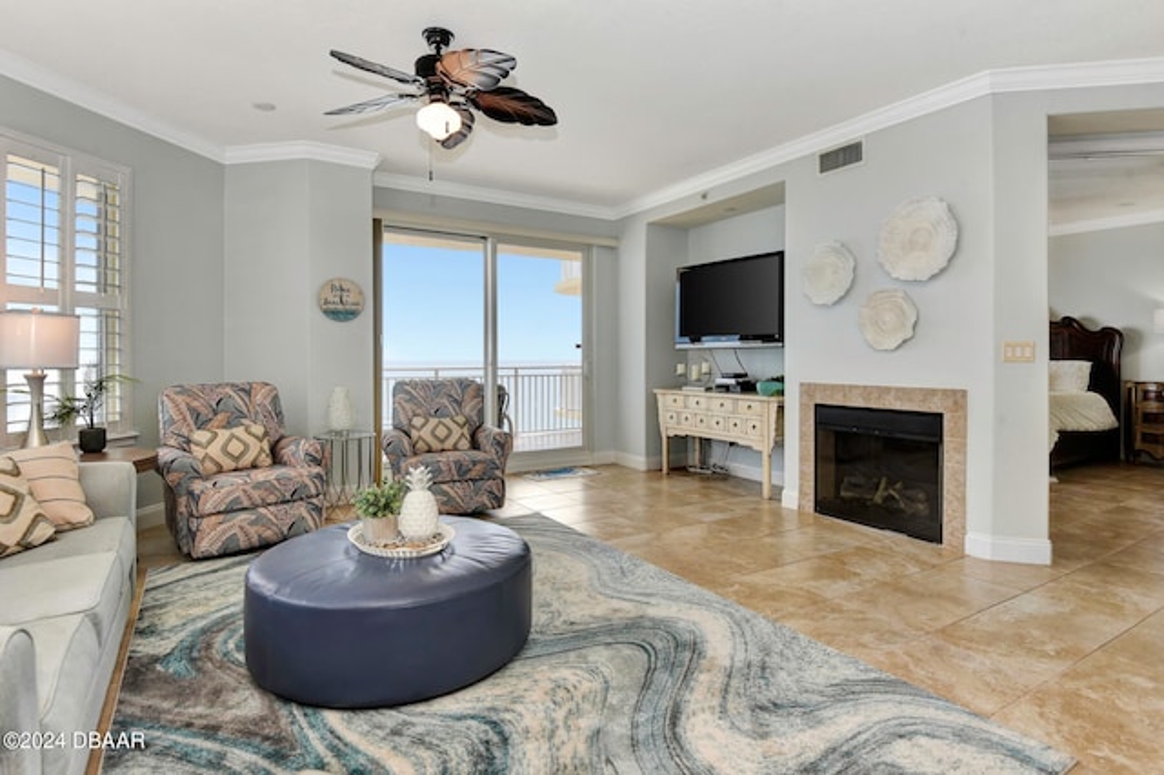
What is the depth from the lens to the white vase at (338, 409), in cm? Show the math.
Edges: (340, 386), (340, 432)
True size across the line of sight ~ 34.3 cm
Size in pixels = 432 - 386 = 46 px
Focal length ~ 620 px
Distance from the camera = focal length * true size / size in pixels = 620 * 34.3 / 46 = 462.3 cm
